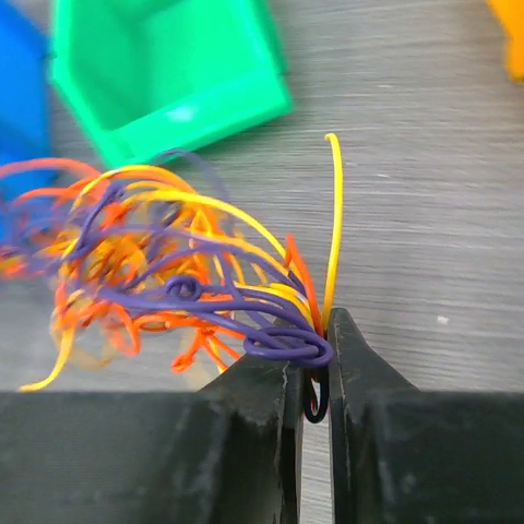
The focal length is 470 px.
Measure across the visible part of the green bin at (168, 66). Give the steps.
Real size: about 13.1 cm
Edge pixels: (55, 83), (285, 83)
Size in the image = 285 - 55 = 230 px
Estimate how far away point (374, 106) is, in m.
0.29
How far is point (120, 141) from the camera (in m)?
0.28
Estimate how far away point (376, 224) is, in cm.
26.4
